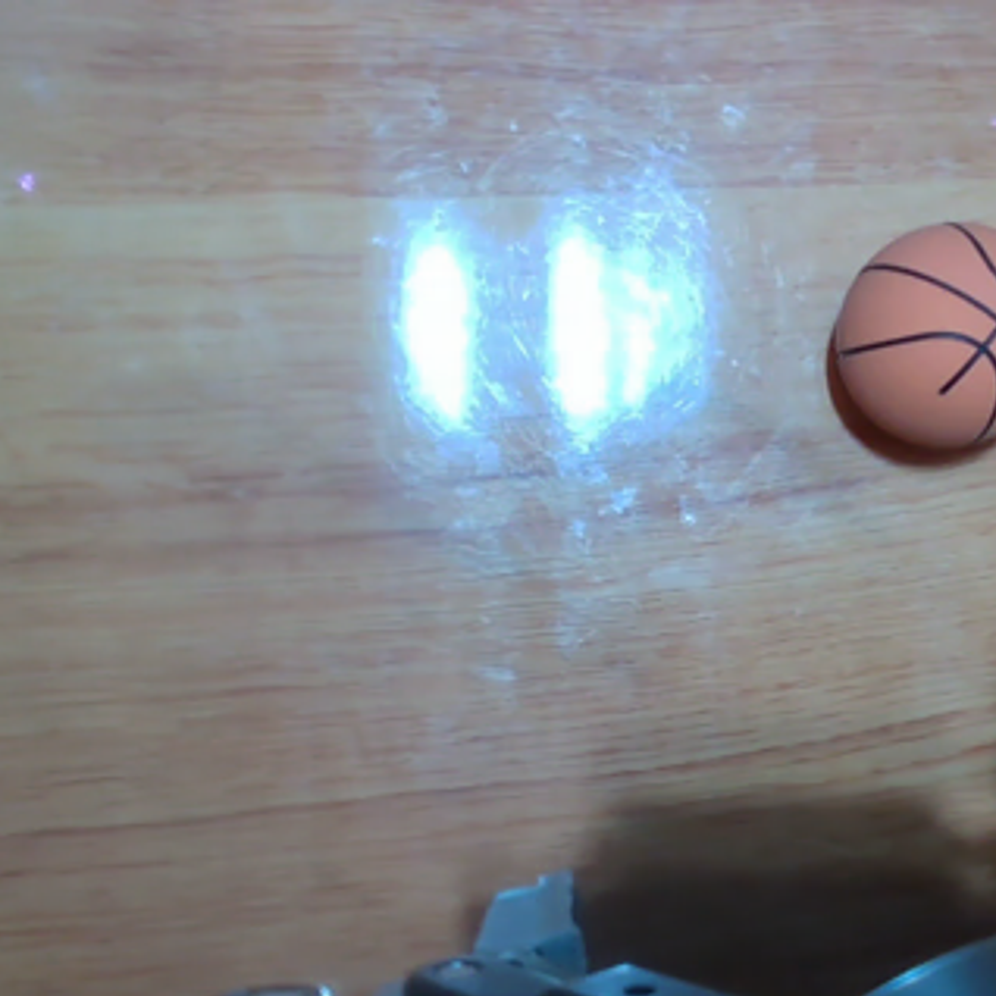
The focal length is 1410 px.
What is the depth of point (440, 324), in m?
0.424
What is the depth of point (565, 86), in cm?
42.2
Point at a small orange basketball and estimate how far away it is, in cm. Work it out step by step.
Location: (953, 333)
Edge pixels: (950, 223), (950, 446)
Apparent size = 446 - 223 = 223 px
Physical size ≈ 5.8 cm
Distance from the camera = focal length * physical size / apparent size = 1410 * 5.8 / 223 = 36.7 cm
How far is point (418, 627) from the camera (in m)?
0.427
